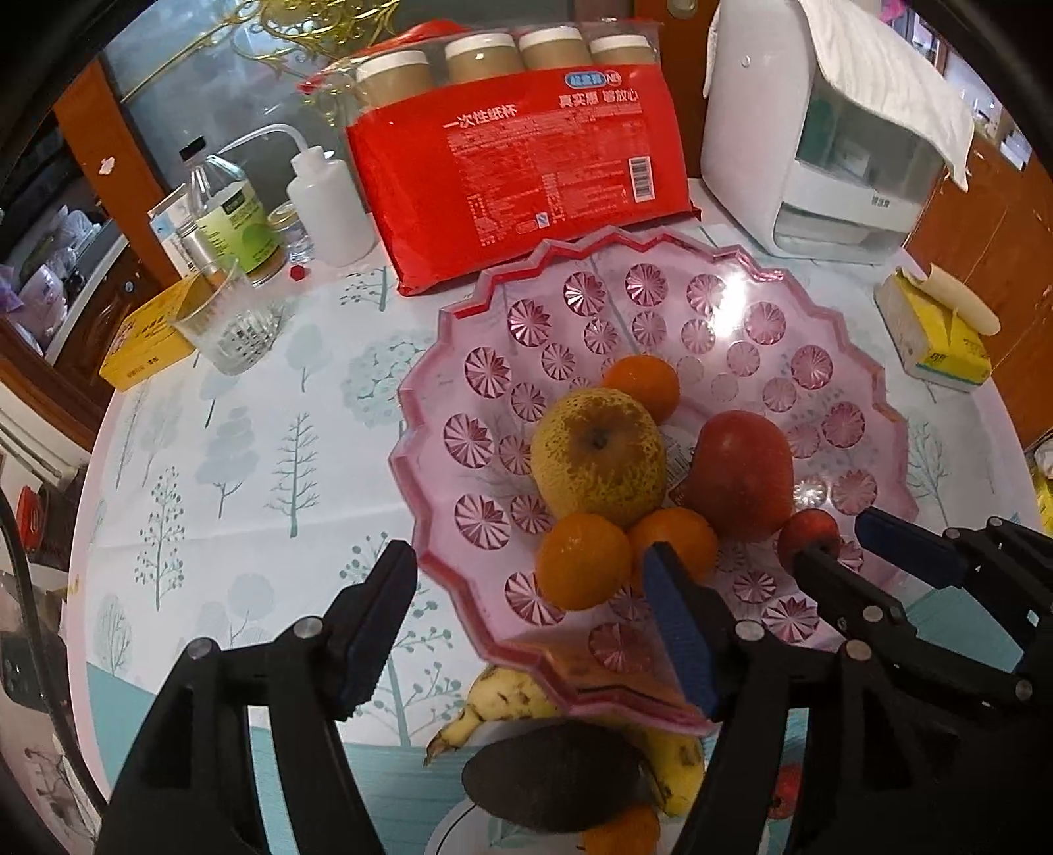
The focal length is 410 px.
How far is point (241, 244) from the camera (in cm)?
31.2
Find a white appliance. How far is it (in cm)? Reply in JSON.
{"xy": [817, 176], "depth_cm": 20.9}
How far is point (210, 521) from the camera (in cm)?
24.0
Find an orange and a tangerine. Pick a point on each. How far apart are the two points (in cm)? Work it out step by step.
Orange: at (583, 562), depth ~ 15.0 cm
Tangerine: at (685, 529), depth ~ 16.2 cm
Offset across the image ~ 4.7 cm
Depth offset = 16.2 - 15.0 = 1.2 cm
Straight-line distance = sqrt(offset across the image**2 + depth offset**2) = sqrt(4.7**2 + 1.2**2) = 4.9 cm
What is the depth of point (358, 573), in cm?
21.9
